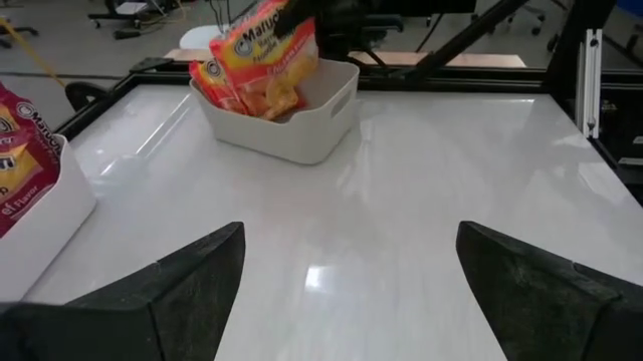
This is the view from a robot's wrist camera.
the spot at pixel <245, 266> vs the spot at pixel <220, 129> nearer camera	the spot at pixel <245, 266>
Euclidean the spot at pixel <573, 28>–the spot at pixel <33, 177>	683 millimeters
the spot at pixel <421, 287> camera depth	281 millimeters
